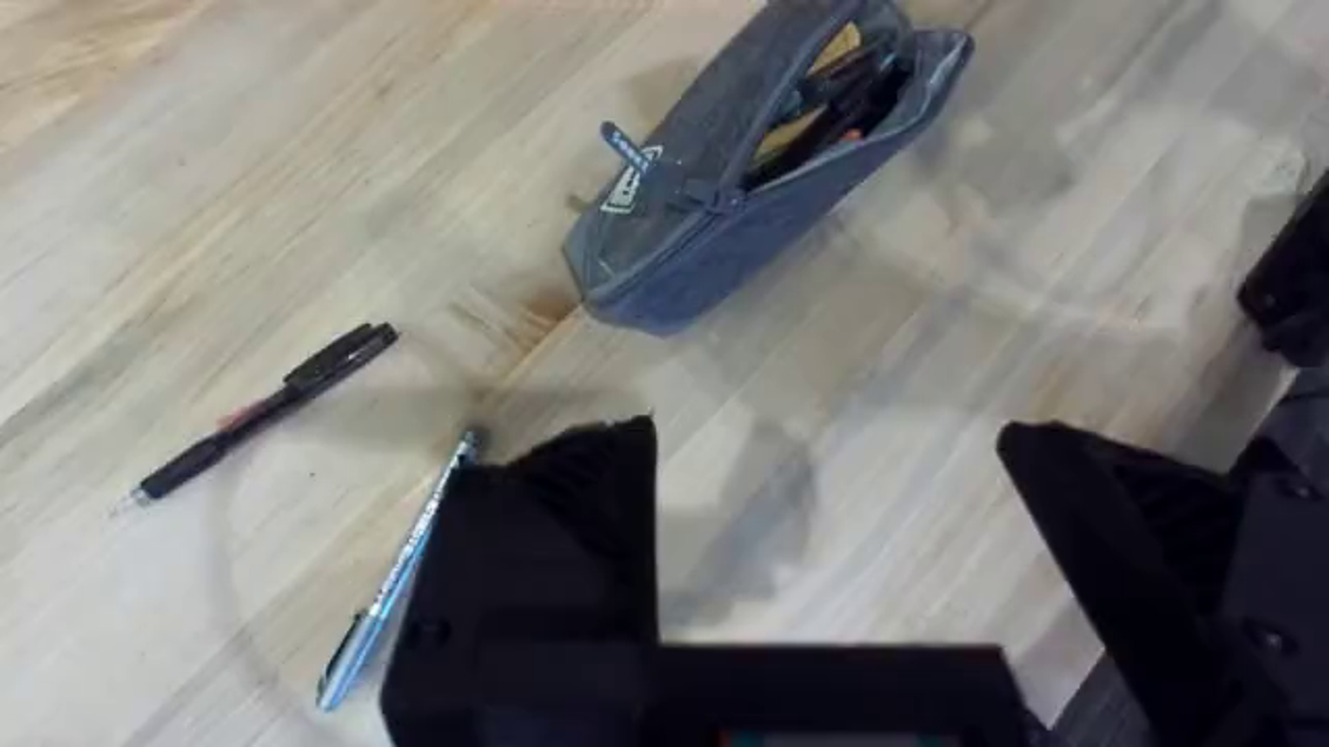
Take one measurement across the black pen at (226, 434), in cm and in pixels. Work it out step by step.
True size ≈ 13.6 cm
Endpoints: (132, 497), (389, 326)
Size in pixels = √((389 − 132)² + (497 − 326)²) = 309 px
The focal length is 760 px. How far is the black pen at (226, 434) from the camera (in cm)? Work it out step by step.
Distance = focal length × true size / size in pixels = 760 × 13.6 / 309 = 33.4 cm
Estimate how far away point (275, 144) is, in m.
0.369
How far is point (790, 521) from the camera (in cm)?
40.9
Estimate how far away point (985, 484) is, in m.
0.437
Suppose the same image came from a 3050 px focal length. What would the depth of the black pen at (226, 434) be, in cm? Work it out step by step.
Distance = focal length × true size / size in pixels = 3050 × 13.6 / 309 = 134.2 cm
